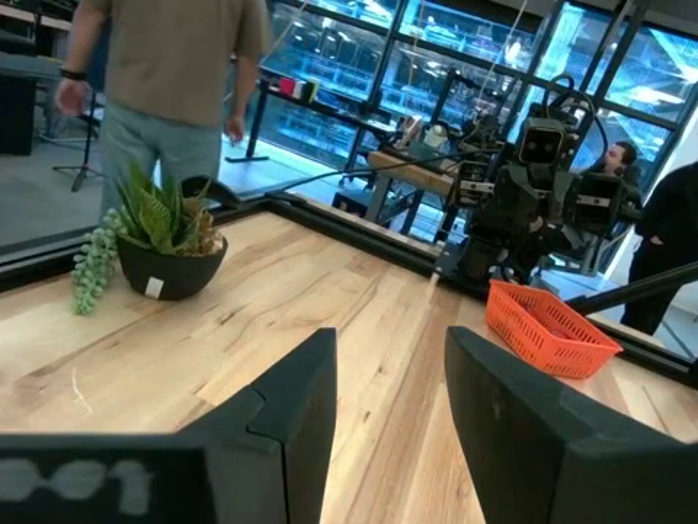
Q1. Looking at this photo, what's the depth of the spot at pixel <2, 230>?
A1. 2146 mm

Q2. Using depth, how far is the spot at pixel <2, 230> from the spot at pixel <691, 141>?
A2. 4228 mm

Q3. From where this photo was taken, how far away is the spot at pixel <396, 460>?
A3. 349 mm

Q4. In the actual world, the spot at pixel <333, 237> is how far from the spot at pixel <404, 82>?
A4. 3376 mm

